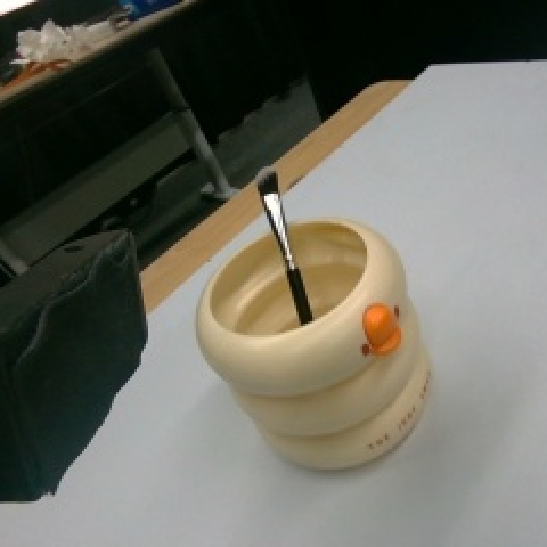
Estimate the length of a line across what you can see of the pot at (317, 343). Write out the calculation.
Real size ≈ 12.4 cm
Edges: (216, 273), (425, 404)
Size in the image = √((425 − 216)² + (404 − 273)²) = 247 px
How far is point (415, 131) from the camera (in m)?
0.516
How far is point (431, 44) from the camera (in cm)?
104.0
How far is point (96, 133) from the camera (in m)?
1.641
